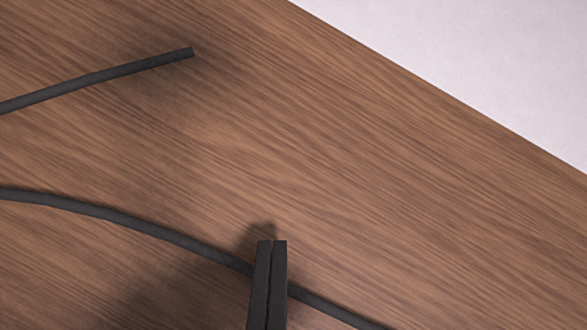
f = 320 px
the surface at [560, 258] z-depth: 8 inches
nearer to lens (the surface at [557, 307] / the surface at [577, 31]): the surface at [557, 307]
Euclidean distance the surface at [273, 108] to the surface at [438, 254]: 5 inches
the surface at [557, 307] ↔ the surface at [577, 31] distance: 59 inches
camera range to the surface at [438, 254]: 8 inches
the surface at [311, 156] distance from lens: 8 inches
